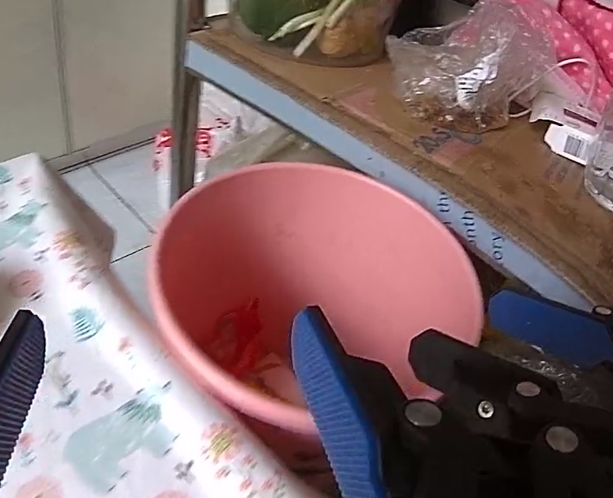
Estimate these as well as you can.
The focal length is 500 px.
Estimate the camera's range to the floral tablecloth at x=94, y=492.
19.9 centimeters
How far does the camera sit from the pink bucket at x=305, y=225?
42.7 centimeters
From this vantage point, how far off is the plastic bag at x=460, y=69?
38.0 centimeters
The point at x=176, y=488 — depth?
21.0 centimeters
